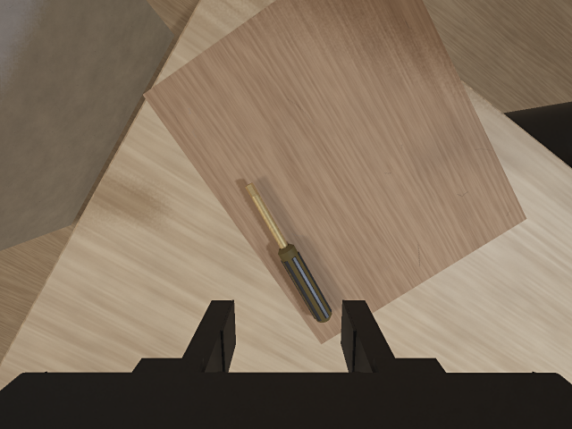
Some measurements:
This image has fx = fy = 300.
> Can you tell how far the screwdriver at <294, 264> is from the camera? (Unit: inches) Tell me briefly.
Maybe 9.8 inches.
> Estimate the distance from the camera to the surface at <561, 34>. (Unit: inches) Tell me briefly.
Depth: 40.5 inches.
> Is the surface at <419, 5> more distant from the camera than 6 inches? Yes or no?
yes
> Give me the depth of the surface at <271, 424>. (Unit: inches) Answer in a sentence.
The depth is 2.2 inches.
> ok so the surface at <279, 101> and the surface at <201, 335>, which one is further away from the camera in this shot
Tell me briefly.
The surface at <279, 101>, by depth.
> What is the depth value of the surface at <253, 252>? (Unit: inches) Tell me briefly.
Approximately 10.3 inches.
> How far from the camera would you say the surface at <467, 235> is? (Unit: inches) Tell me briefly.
Roughly 10.6 inches from the viewpoint.
